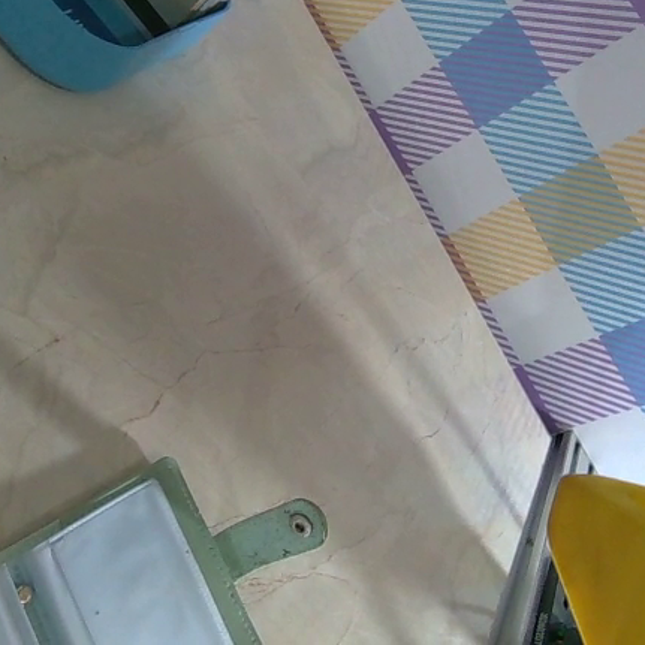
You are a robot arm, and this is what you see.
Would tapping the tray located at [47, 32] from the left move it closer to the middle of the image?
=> yes
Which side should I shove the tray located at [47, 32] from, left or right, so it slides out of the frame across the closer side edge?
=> right
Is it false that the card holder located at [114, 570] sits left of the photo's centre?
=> no
